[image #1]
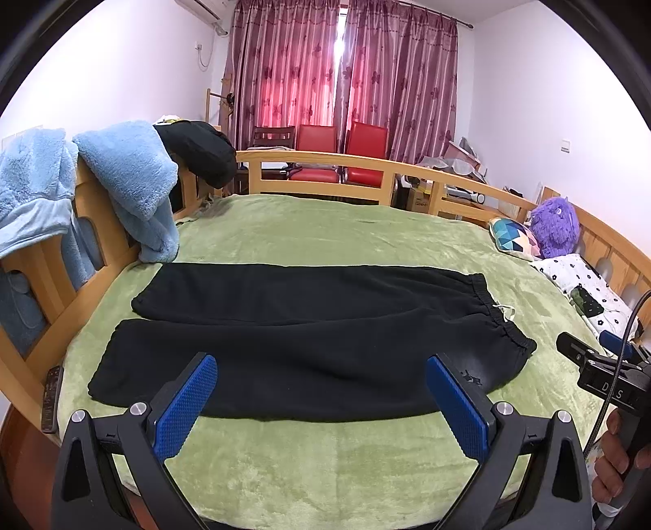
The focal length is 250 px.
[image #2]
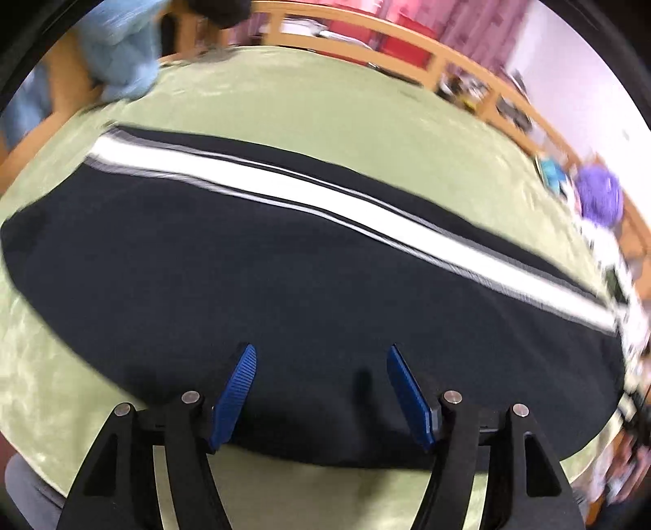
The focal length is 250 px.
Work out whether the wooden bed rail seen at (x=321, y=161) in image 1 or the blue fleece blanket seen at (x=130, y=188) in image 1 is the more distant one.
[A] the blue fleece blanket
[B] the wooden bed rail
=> B
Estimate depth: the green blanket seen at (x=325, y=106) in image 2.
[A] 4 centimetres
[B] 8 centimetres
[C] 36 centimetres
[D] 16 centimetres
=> C
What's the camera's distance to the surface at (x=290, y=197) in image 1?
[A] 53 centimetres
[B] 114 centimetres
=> B
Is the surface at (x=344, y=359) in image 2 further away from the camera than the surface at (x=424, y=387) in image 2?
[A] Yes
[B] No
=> A
